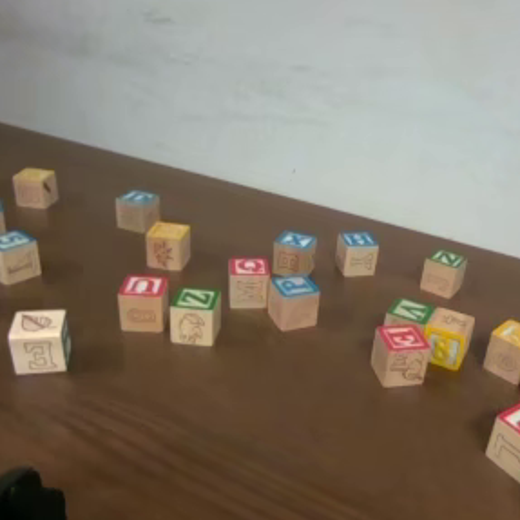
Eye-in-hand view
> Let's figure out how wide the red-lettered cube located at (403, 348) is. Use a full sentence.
The real-world width of the red-lettered cube located at (403, 348) is close to 3.9 cm.
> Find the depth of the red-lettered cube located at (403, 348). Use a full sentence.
The red-lettered cube located at (403, 348) is at a depth of 39.2 cm.
